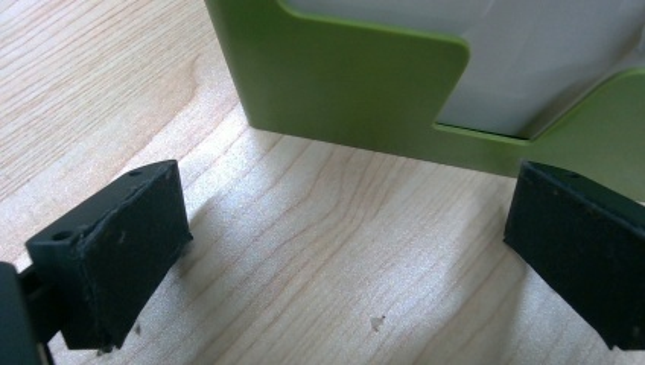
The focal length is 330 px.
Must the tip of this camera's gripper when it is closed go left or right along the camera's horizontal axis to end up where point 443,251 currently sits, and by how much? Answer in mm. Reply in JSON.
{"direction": "right", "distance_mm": 25}

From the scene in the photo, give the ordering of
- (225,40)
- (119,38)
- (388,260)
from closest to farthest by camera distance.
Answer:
(225,40)
(388,260)
(119,38)

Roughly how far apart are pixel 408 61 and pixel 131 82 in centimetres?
9.8

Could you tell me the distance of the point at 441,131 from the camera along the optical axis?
0.088 metres

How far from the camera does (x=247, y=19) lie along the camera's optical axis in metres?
0.065

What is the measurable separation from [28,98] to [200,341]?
10.2 centimetres

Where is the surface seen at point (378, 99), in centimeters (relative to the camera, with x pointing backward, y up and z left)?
(-8.1, 2.1, -1.4)

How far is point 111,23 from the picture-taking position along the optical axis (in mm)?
126

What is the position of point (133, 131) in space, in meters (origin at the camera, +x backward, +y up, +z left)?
(-0.108, 0.017, 0.062)

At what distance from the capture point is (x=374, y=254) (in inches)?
3.67

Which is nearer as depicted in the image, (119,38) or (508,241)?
(508,241)

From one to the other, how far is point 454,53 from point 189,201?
0.264ft

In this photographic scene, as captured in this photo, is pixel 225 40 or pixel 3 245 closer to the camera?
pixel 225 40

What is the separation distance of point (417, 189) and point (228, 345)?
0.068 m

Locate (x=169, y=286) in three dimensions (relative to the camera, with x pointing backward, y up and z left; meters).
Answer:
(-0.090, -0.028, 0.042)

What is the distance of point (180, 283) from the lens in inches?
3.54

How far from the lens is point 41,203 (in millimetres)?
98

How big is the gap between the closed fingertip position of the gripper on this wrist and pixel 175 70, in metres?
0.076

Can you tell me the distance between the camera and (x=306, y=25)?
64mm

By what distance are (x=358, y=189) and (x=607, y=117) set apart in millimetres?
61

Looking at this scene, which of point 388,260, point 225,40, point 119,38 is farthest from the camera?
point 119,38

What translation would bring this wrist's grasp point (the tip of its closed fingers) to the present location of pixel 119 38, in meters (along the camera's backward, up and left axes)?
(-0.011, 0.056, 0.086)

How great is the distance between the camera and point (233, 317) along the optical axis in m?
0.087

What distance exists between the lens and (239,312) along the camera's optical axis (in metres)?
0.087

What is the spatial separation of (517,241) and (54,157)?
5.49 inches

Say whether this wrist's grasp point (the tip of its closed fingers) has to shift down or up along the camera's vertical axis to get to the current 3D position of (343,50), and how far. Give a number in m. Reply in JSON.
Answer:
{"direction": "up", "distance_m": 0.029}

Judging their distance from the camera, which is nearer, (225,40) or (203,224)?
(225,40)
